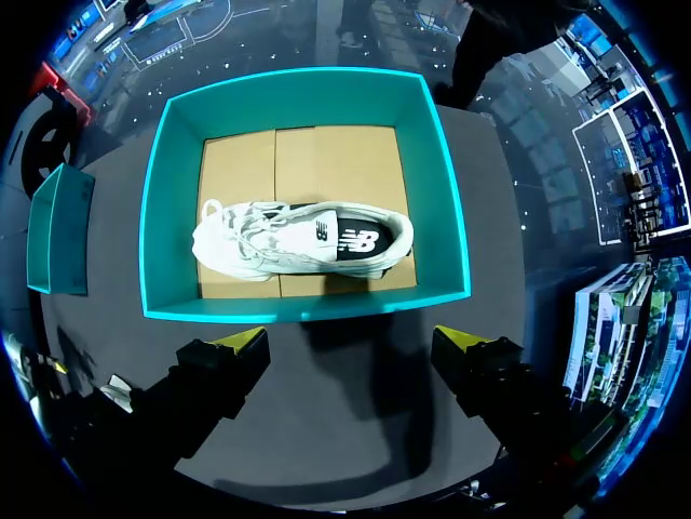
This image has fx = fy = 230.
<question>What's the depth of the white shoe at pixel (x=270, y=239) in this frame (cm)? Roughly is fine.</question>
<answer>approximately 24 cm</answer>
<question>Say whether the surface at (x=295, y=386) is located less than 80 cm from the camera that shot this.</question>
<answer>yes</answer>
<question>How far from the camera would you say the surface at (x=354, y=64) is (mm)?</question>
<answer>approximately 1161 mm</answer>
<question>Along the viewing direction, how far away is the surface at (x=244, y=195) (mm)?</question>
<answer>approximately 333 mm</answer>
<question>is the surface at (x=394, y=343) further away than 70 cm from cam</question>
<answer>no</answer>
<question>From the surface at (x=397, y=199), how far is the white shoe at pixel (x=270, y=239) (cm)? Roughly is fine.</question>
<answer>approximately 22 cm</answer>
